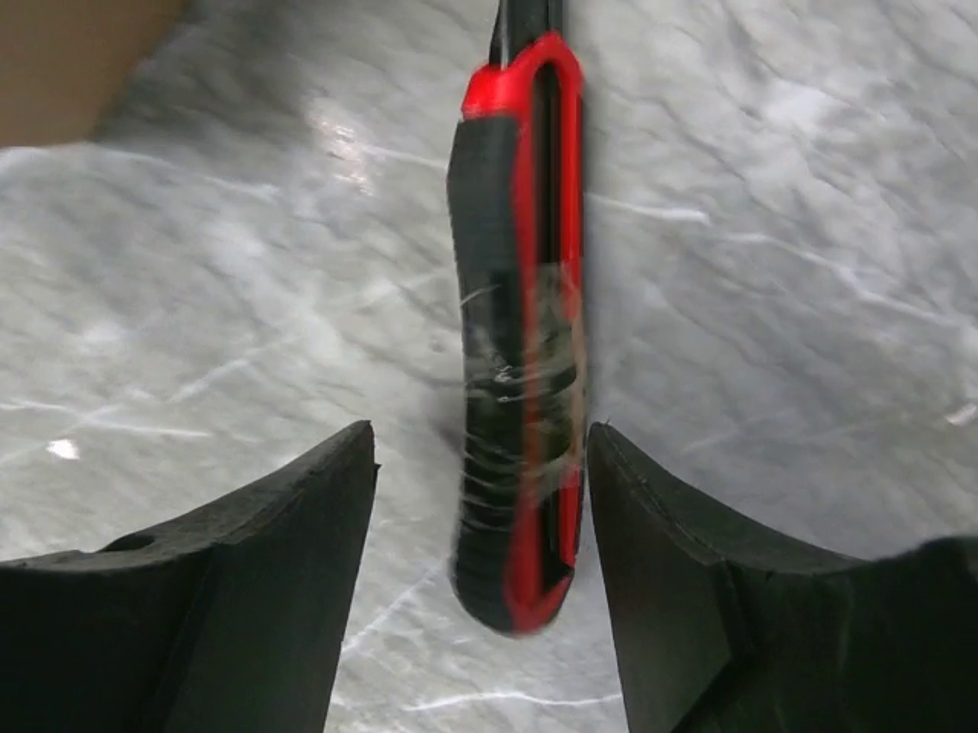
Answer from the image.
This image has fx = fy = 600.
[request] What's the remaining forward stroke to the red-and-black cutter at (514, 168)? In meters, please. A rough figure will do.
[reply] about 0.02 m
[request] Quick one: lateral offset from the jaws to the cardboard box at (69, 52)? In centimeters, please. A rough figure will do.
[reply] left 9 cm
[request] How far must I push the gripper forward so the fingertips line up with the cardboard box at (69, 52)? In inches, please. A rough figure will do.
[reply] about 2 in
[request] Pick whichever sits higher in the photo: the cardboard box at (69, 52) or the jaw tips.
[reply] the cardboard box at (69, 52)
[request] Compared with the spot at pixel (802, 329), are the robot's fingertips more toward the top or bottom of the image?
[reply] bottom
